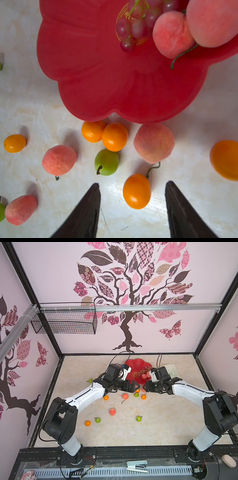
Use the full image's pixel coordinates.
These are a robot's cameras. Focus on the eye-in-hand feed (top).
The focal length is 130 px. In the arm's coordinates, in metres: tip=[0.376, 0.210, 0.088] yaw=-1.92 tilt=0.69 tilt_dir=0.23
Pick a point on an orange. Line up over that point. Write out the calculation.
Orange: pixel (137, 190)
Going straight down, the gripper lands at: (156, 163)
Offset right in the image ≈ -0.016 m
Offset up in the image ≈ -0.024 m
Image right, in the arm's axes = (cos(yaw), sin(yaw)) = (cos(-1.92), sin(-1.92)) = (-0.342, -0.940)
Image up, in the arm's axes = (-sin(yaw), cos(yaw)) = (0.940, -0.342)
Move = offset right × image right + offset up × image up = -0.016 × (-0.342, -0.940) + (-0.024) × (0.940, -0.342) = (-0.017, 0.023) m
Target = tip + move = (0.376, 0.210) + (-0.017, 0.023) = (0.359, 0.233) m
Length of the move = √((-0.017)² + 0.023²) = 0.029 m
Lined up to begin with (within 0.02 m)? 0.029 ≥ 0.02, so no
